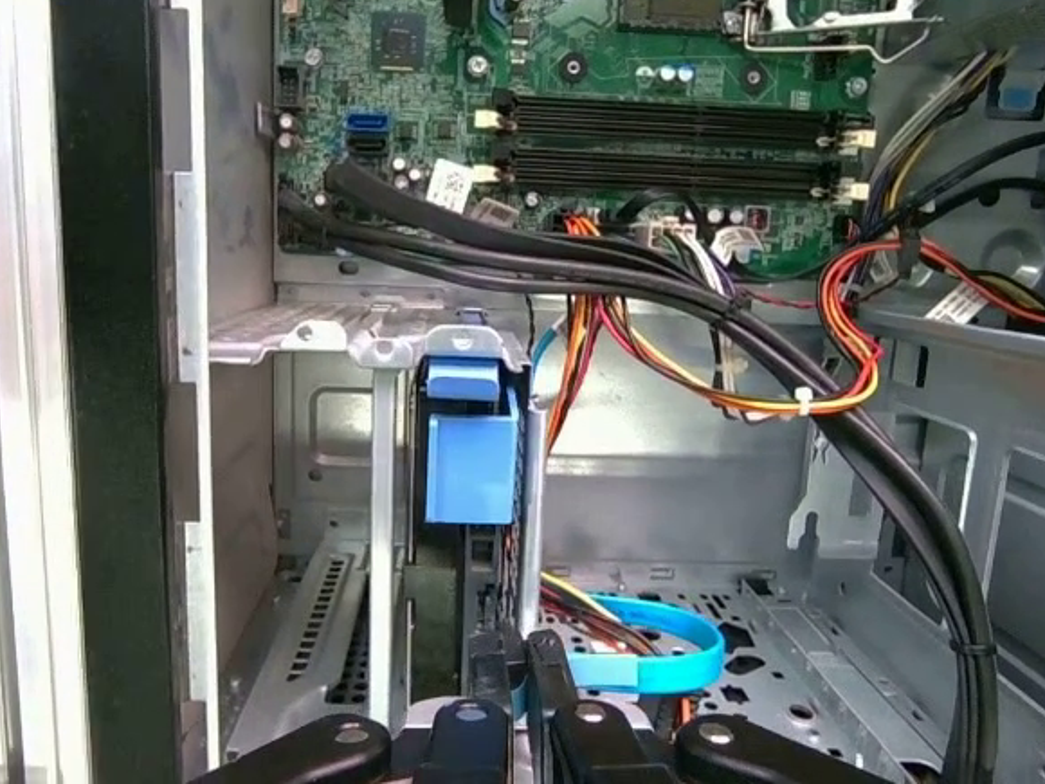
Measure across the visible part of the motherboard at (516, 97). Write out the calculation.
Real size ~ 24.3 cm
Edge pixels: (276, 97), (865, 97)
Size in the image = 865 - 276 = 589 px
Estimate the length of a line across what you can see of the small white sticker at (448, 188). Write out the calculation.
Real size ~ 1.4 cm
Edge pixels: (443, 205), (456, 164)
Size in the image = sqrt((456 - 443)**2 + (205 - 164)**2) = 43 px
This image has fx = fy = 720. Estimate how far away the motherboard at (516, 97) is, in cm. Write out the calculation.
Distance = focal length * real size / size in the image = 720 * 24.3 / 589 = 29.7 cm
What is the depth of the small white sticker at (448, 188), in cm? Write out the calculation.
Distance = focal length * real size / size in the image = 720 * 1.4 / 43 = 23.4 cm
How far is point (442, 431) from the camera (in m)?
0.171
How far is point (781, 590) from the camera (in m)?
0.342
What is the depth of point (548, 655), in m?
0.143
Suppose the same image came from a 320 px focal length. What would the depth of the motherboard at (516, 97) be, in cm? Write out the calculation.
Distance = focal length * real size / size in the image = 320 * 24.3 / 589 = 13.2 cm
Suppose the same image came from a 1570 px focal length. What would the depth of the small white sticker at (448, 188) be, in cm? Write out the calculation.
Distance = focal length * real size / size in the image = 1570 * 1.4 / 43 = 51.1 cm
